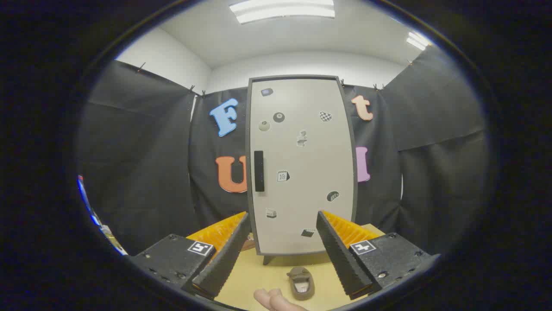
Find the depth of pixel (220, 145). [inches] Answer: 47.1 inches
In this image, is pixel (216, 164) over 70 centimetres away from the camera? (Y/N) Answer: Y
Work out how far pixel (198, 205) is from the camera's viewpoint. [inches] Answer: 46.9 inches
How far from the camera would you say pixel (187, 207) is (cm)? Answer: 106.5 centimetres
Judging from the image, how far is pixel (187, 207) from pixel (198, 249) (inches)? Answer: 54.2 inches
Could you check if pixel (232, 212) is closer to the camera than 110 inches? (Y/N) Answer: Y
